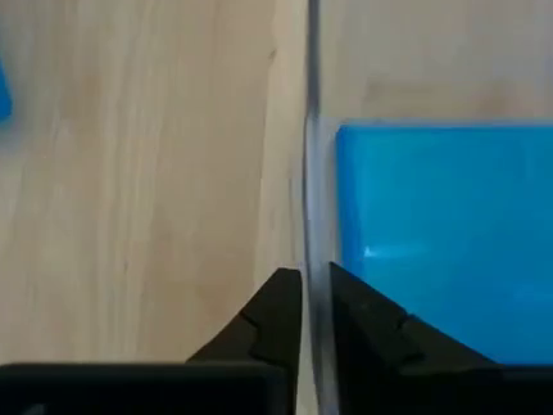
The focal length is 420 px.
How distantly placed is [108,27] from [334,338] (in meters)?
0.18

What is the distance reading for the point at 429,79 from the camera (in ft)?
0.68

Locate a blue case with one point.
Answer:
[498, 230]

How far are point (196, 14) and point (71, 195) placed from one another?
104 mm

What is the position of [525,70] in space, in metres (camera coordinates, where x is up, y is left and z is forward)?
(0.070, -0.127, 0.214)

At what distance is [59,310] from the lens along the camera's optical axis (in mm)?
171

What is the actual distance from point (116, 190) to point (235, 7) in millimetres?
106

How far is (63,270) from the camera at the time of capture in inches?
6.84

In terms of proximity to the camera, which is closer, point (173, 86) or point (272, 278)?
point (272, 278)

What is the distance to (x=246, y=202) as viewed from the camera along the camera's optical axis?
187 millimetres

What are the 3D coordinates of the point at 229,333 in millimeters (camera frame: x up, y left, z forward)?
(-20, 8, 68)

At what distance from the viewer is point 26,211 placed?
17.7 cm

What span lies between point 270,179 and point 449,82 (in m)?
0.10

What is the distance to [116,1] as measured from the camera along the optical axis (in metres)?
0.20

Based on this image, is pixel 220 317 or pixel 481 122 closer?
pixel 220 317

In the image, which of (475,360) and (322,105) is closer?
(475,360)

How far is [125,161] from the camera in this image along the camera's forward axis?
7.27 inches

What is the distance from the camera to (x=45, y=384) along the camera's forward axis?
35 mm
